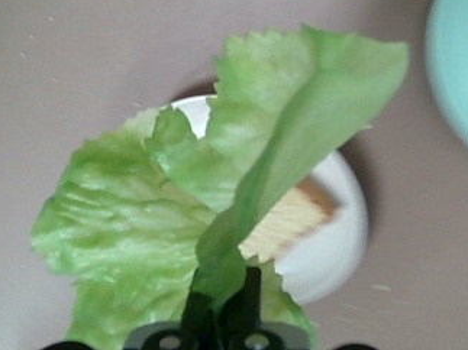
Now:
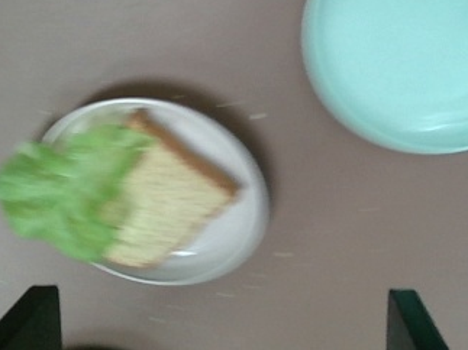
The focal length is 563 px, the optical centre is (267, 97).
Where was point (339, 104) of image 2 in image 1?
[464, 121]
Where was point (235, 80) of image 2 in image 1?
hidden
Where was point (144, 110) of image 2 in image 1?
hidden
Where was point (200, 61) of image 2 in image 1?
hidden
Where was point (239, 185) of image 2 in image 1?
[337, 204]
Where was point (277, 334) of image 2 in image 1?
out of view
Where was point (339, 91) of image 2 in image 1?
[465, 105]
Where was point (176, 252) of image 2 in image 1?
hidden
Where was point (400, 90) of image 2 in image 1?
out of view
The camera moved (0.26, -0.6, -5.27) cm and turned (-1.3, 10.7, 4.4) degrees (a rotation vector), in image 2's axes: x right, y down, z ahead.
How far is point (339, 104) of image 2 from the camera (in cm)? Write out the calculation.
Match in image 1: (464, 121)
Lens distortion: small
With the camera's turn undone = (464, 121) rotated by (1.3, -10.7, -4.4) degrees = (353, 97)
Parallax in x = 353 - 339 = 14 px
Pixels from centre = 353 - 267 = 86 px
Depth = (focal length · move right - pixels from centre · move ahead) / parallax = (563 · 0.26 - 86 · (-5.27)) / 14 = (146.38 - (-453.22)) / 14 = 599.6 / 14 = 42.8 cm
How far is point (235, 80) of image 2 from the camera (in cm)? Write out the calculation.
Match in image 1: hidden, so can't triangulate
Depth ≈ 45.3 cm
